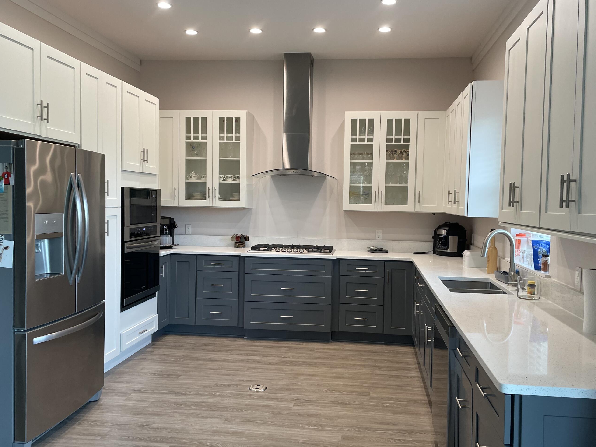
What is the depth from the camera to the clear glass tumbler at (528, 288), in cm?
318.1
